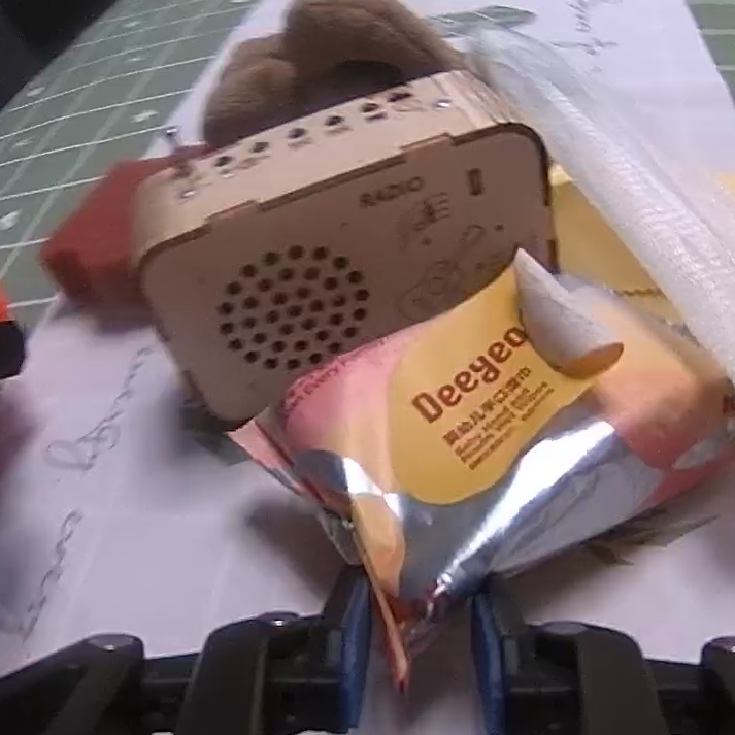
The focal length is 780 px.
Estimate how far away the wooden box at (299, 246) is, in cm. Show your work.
Physical size ≈ 11.1 cm
Edges: (153, 324), (526, 126)
Size in pixels = √((526 - 153)² + (324 - 126)²) = 422 px
Depth = focal length × physical size / size in pixels = 780 × 11.1 / 422 = 20.5 cm
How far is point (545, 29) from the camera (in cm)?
39.1
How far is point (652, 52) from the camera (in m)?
0.355
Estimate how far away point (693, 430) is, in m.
0.147
